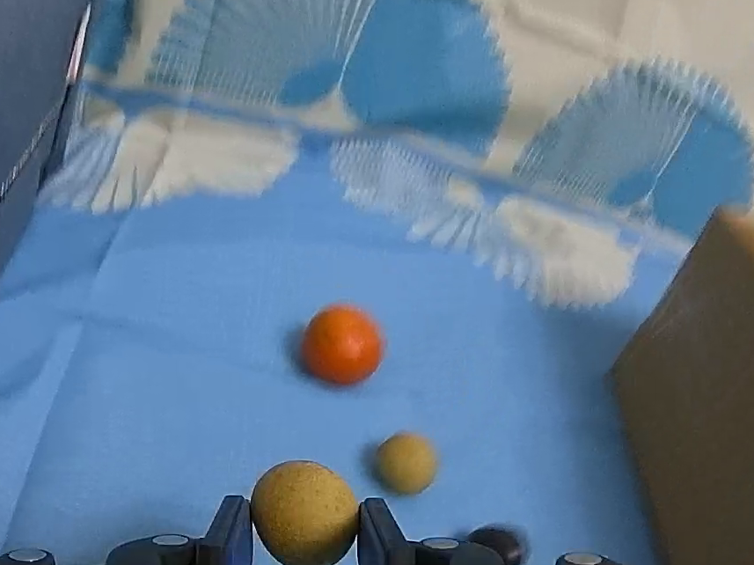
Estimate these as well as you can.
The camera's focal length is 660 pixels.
Advising a photographer using on-camera flash on two matching objects: which risks being underexposed, the small orange fruit @ (343, 344) or the rough yellow-tan round fruit @ (304, 507)? Format: JSON
Answer:
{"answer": "the small orange fruit"}
Someone says the rough yellow-tan round fruit @ (304, 507) is nearer to the camera than the small orange fruit @ (343, 344). Are they right? Format: JSON
Answer:
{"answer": "yes"}
